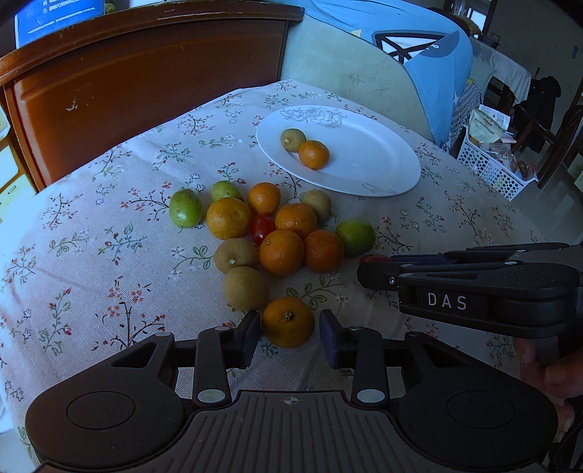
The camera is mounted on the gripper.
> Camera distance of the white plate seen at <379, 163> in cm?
30.4
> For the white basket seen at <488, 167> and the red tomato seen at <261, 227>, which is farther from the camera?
white basket
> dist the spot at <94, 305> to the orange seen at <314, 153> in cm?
23.7
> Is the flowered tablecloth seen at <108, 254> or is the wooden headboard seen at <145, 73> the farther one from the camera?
wooden headboard
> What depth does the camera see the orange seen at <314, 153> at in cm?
25.9
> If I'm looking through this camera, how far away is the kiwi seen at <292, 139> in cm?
27.4
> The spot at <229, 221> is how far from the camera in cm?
19.2
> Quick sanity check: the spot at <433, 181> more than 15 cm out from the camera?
Yep.
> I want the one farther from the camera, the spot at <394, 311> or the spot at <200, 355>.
spot at <394, 311>
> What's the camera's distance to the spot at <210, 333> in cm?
9.9
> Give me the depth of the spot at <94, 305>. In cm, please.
15.2
